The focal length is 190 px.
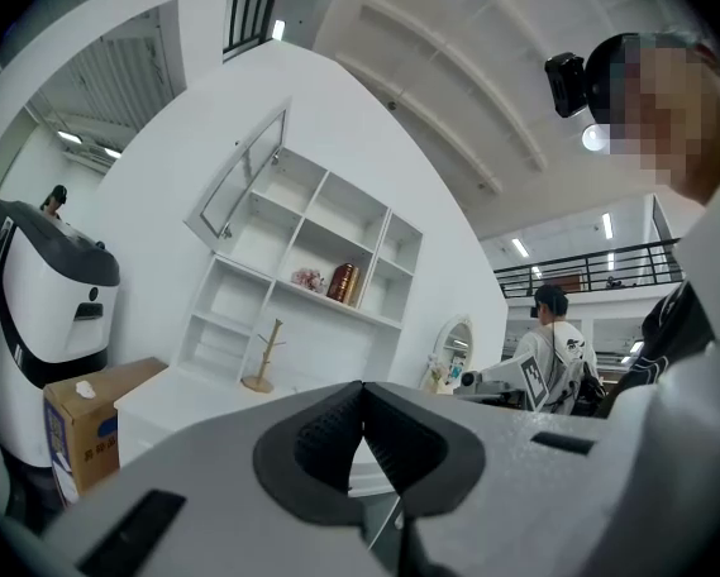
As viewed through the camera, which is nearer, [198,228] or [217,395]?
[198,228]

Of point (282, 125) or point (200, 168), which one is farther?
point (200, 168)

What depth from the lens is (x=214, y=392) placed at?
63.2 cm

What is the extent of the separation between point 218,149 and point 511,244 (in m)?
6.856

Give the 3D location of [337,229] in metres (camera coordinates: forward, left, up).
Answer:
(1.158, 0.142, 0.369)

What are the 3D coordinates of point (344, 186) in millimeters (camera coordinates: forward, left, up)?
(988, 84, 569)

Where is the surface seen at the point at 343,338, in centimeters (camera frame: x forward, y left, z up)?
(109.9, 9.7, -29.5)

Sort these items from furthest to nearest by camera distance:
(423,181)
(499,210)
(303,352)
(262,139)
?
(499,210) > (423,181) > (303,352) > (262,139)

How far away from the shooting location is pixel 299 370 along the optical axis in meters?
0.969

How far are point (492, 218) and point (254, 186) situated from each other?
19.697 feet

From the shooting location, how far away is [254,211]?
0.901 meters

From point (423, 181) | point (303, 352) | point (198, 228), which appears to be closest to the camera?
point (198, 228)

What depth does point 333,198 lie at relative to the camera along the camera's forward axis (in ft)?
3.642

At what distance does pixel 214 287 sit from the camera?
0.762 meters

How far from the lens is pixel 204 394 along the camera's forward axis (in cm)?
61.2

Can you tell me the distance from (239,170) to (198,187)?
0.580m

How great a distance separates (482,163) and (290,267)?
18.589 ft

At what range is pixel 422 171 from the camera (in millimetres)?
1601

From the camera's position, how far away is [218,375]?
69.3cm

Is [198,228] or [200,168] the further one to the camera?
[200,168]

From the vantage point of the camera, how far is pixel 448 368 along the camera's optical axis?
1.465 m

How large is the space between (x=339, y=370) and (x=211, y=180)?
1068mm

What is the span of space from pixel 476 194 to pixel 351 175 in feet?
16.773
